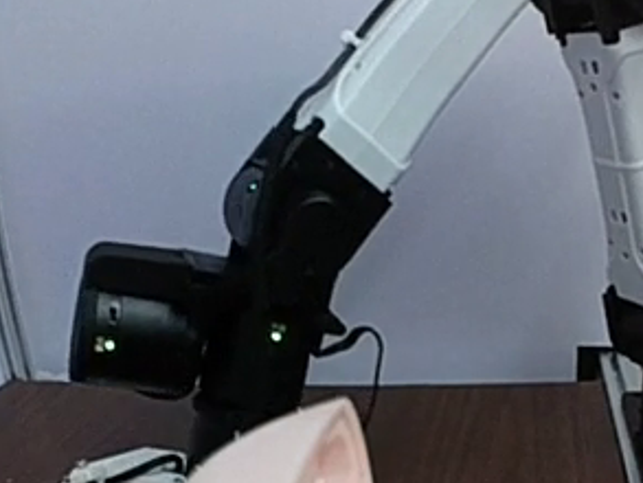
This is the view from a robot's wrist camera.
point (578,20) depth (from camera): 42 cm
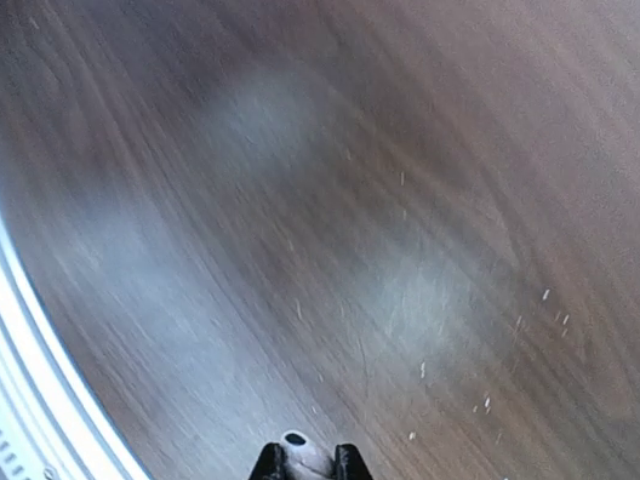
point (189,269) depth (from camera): 24 cm
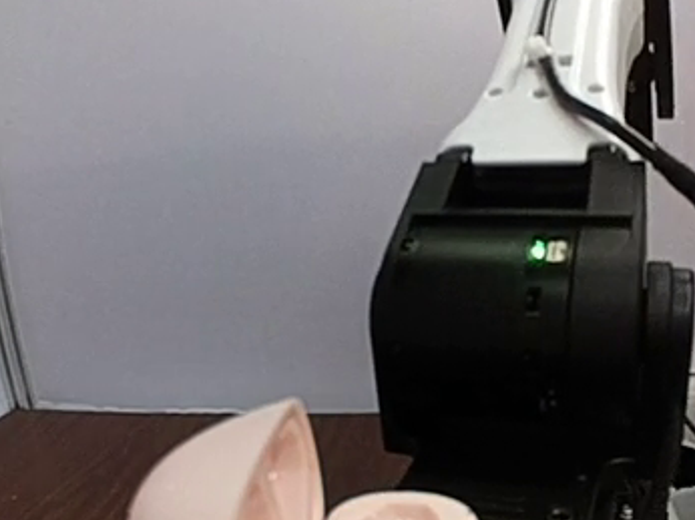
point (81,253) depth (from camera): 85 cm
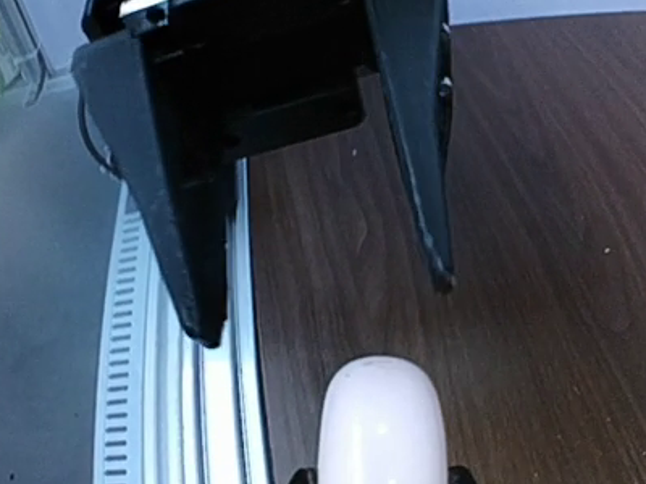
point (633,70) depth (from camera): 55 cm
